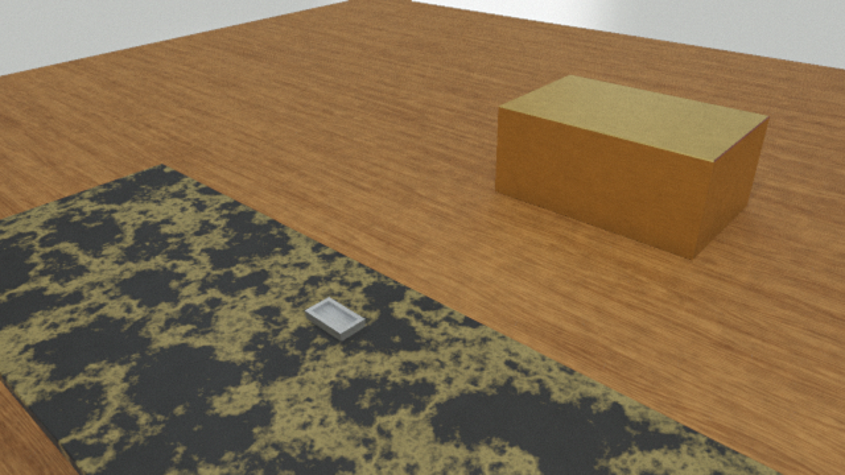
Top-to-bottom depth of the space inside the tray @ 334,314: 0.8 cm
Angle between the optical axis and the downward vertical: 60°
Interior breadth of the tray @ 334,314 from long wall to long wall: 3.6 cm
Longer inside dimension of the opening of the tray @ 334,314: 7.6 cm
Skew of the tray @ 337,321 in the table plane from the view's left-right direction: 44°
